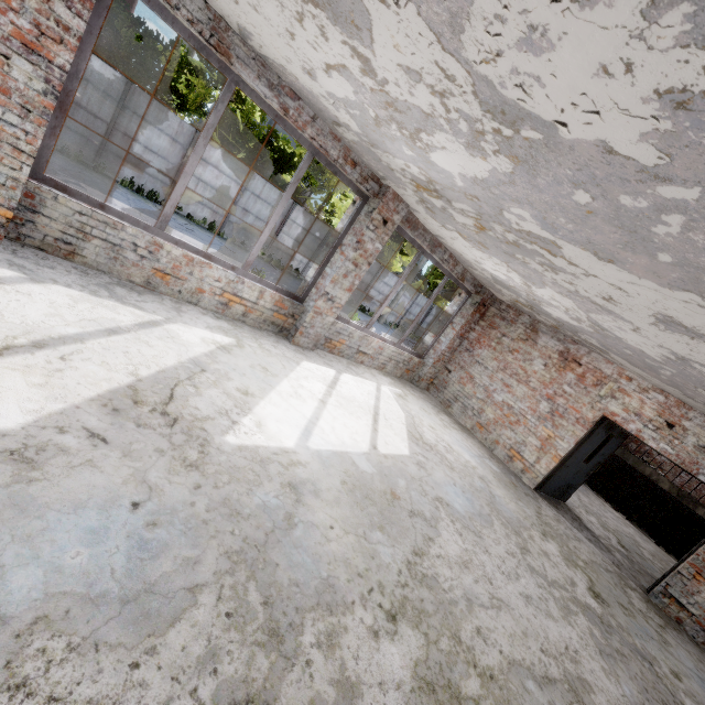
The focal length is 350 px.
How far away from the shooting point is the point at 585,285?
4203 mm

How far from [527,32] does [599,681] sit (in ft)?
17.0

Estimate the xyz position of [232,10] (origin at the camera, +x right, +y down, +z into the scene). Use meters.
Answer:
(-1.16, -3.32, 3.42)

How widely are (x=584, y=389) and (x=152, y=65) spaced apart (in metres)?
21.4

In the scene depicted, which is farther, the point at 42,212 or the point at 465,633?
the point at 42,212

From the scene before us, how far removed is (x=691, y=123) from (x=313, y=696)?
127 inches

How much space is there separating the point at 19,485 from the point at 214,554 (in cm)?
110

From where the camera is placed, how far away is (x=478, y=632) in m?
2.96

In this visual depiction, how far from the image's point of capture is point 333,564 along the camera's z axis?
2662 mm

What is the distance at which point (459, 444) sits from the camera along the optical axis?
7.48 m

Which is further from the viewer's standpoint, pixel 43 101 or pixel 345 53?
pixel 43 101

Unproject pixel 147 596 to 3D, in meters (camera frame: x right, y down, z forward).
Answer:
(-1.03, 1.23, 1.78)

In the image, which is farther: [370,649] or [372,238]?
[372,238]

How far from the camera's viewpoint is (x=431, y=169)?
3.92m

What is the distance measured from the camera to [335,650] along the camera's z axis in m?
2.11

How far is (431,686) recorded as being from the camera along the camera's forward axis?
2.28 m

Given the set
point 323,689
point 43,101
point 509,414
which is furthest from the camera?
point 509,414

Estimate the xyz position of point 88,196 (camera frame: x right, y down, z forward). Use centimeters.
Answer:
(-305, -180, 407)

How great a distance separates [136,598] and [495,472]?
6970 millimetres

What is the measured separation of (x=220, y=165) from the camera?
17.5 m

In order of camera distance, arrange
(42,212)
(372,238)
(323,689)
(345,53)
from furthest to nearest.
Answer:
1. (372,238)
2. (42,212)
3. (345,53)
4. (323,689)

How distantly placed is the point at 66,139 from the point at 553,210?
18679 millimetres

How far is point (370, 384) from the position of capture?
24.0 ft
